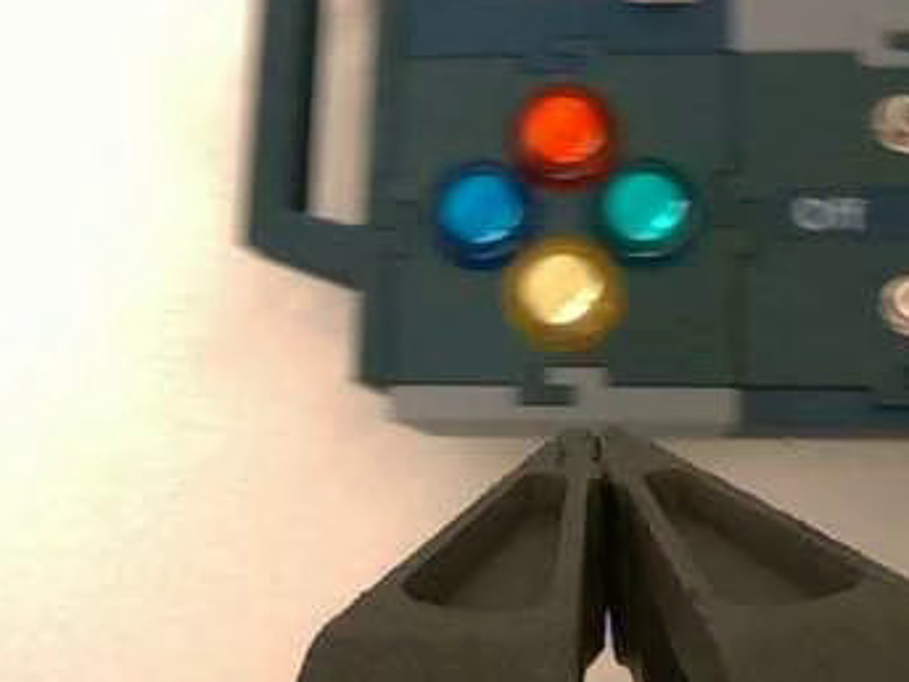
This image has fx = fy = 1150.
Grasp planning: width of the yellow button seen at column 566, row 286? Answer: That'd be about 0.033 m.
